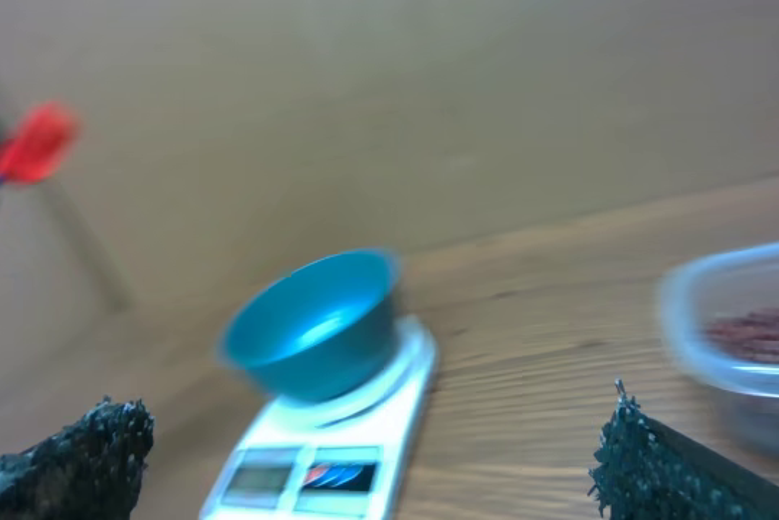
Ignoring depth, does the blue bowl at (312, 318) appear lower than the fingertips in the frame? no
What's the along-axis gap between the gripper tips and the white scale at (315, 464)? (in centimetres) 18.2
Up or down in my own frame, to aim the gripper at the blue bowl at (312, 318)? down
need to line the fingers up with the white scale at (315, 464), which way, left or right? left
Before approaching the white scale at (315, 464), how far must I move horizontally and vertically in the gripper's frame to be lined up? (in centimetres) left: 5.0, then down: 21.5
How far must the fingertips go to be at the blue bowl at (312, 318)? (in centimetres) 40.2
